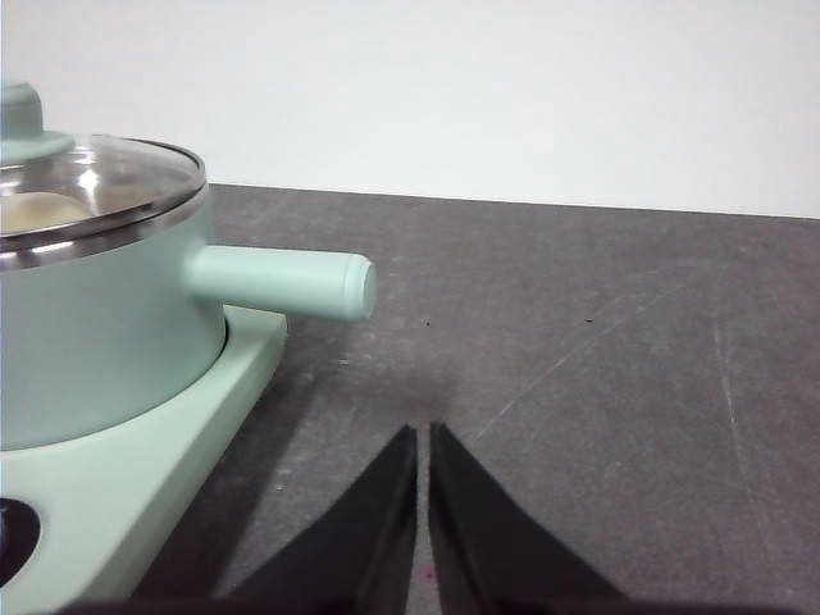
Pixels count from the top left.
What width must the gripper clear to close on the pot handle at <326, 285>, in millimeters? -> 28mm
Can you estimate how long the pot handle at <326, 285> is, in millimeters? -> 85mm
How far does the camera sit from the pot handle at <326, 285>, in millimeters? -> 249mm
